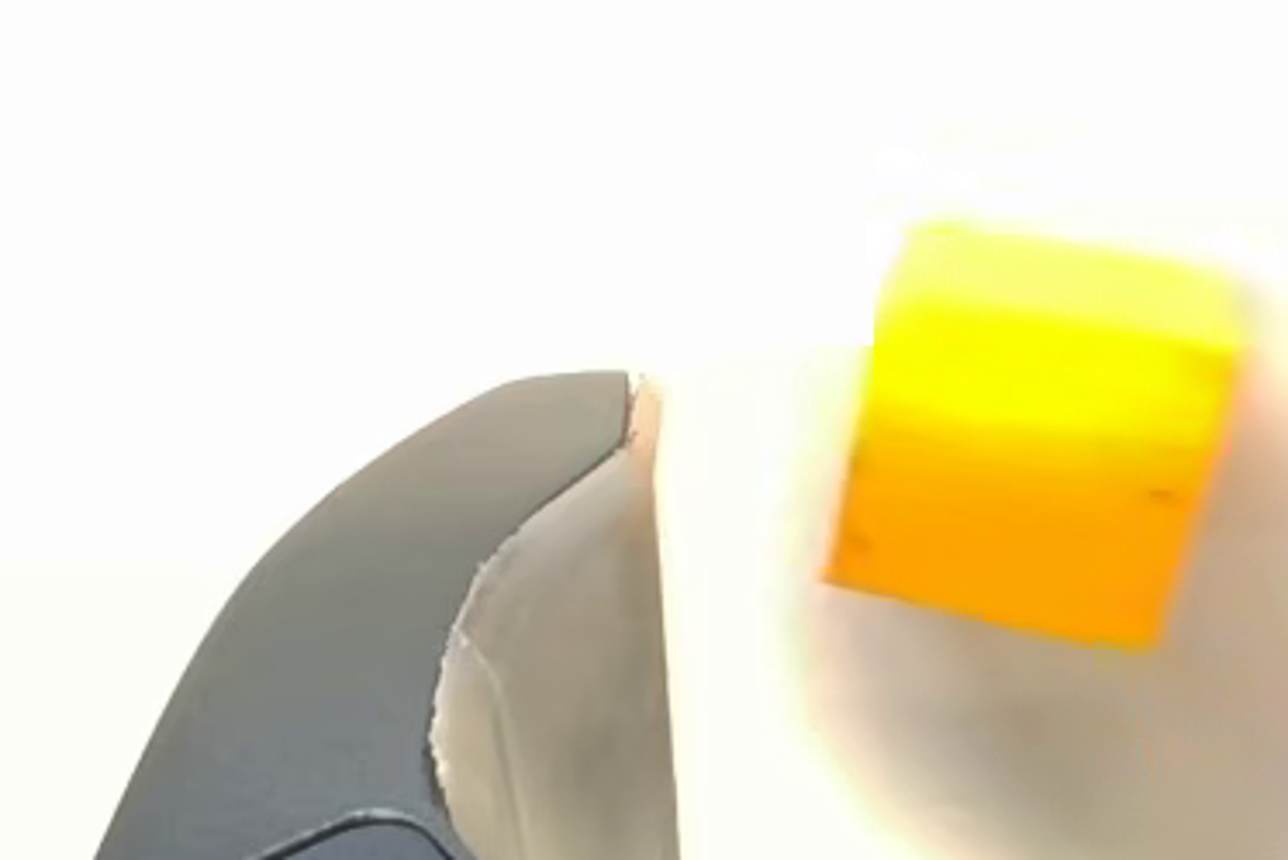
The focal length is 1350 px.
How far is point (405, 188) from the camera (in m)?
0.200
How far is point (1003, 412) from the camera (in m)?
0.147
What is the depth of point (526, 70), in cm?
18.7
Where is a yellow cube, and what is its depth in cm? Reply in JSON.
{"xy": [1041, 426], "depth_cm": 14.7}
